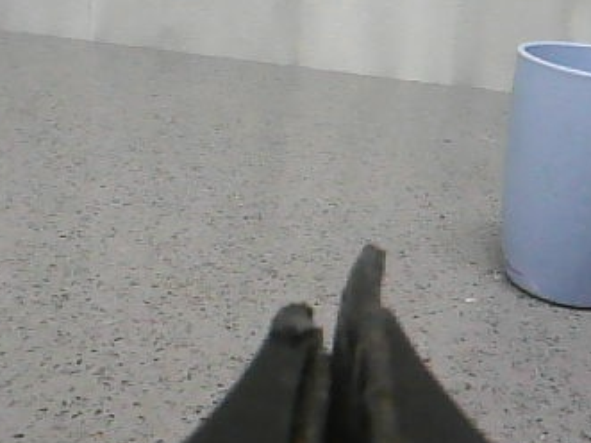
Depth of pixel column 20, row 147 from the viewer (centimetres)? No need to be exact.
51 centimetres
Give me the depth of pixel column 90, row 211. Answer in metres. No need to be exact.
0.43 metres
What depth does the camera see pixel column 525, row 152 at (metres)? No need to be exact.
0.37 metres
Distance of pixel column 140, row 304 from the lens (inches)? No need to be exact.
14 inches
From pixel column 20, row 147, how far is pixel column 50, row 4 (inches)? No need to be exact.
12 inches
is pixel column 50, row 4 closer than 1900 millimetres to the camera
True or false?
true
